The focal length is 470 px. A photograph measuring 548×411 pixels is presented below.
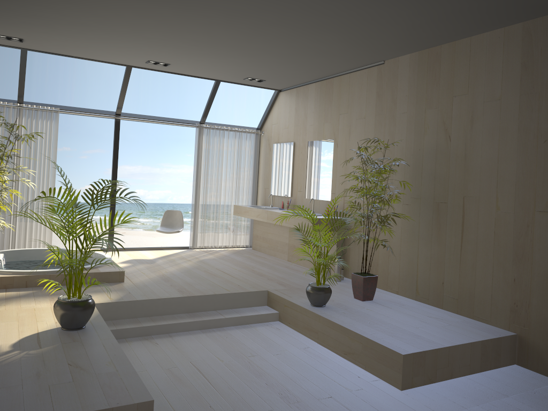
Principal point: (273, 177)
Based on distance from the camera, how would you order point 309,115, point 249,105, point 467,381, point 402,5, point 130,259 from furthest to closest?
point 249,105 → point 309,115 → point 130,259 → point 402,5 → point 467,381

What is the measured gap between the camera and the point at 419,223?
16.9ft

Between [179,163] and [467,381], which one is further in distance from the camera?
[179,163]

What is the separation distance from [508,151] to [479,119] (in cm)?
45

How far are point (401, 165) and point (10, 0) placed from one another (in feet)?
14.1

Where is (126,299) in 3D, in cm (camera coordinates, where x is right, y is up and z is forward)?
(-142, -118, 458)

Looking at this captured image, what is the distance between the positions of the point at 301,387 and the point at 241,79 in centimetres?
496

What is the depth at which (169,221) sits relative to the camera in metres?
7.47

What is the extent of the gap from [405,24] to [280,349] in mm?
3197

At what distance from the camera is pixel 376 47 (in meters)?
5.26

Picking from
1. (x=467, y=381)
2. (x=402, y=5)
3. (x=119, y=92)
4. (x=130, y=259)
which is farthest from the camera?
(x=119, y=92)

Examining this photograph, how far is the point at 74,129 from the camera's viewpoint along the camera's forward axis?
1656 centimetres

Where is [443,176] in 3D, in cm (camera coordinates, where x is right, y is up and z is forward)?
(176, 1, 492)

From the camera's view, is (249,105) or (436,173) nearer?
(436,173)

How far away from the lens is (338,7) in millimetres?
4123

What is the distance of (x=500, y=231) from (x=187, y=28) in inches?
144

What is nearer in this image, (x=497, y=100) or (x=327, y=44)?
(x=497, y=100)

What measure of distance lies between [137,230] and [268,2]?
14.7m

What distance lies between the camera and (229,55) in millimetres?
5912

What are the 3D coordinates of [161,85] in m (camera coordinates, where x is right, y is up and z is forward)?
(-4.21, 3.43, 17.70)

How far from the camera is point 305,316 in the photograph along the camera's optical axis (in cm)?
459

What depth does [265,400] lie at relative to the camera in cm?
320

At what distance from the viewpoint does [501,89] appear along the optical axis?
438 cm
